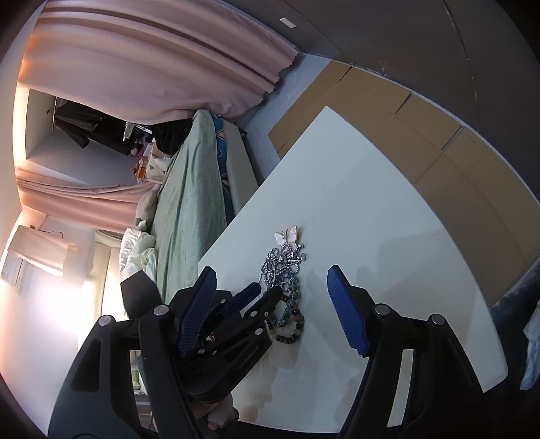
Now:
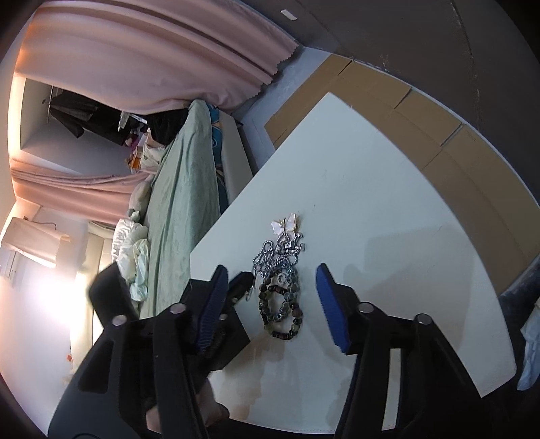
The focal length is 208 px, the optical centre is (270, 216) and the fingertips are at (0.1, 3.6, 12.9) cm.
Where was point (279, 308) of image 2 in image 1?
[282, 314]
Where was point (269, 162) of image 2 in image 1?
[273, 174]
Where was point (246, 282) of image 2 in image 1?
[255, 292]
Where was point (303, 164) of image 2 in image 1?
[303, 177]
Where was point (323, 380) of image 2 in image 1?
[328, 381]
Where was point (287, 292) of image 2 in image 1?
[289, 299]
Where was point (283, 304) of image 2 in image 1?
[285, 310]
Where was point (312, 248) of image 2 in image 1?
[313, 258]
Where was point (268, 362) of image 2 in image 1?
[275, 366]
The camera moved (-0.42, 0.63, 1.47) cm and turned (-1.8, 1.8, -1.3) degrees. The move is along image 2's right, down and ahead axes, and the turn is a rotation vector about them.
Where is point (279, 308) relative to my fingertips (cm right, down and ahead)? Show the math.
Match in image 1: (282, 314)
Lens distortion: small
Corrected for the turn = (282, 314) rotated by (1.8, -1.8, 1.3) degrees = (273, 306)
Shift in x = 273 - 279 = -6 px, too small to triangulate
Depth ~ 21.7 cm
Right of the camera ~ 1.1 cm
Down from the camera ~ 10.3 cm
From the fingertips = (right, down, depth) - fingertips = (1.1, 10.3, 21.7) - (0.1, 3.6, 12.9) = (1.0, 6.7, 8.8) cm
Would the fingertips close on that exact spot? no
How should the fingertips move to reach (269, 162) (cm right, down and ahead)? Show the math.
Match in image 1: (273, 174)
Lens distortion: small
Corrected for the turn = (273, 174) rotated by (1.8, -1.8, 1.3) degrees = (267, 167)
Shift in y = 167 - 162 = 5 px, too small to triangulate
Depth ~ 30.7 cm
Right of the camera = (x - centre x) * depth / focal length = (269 - 270) * 30.7 / 208 = -0.1 cm
Down from the camera = (y - centre y) * depth / focal length = (162 - 216) * 30.7 / 208 = -8.0 cm
From the fingertips = (right, down, depth) - fingertips = (-0.1, -8.0, 30.7) - (0.1, 3.6, 12.9) = (-0.2, -11.6, 17.8) cm
Would the fingertips close on that exact spot? no
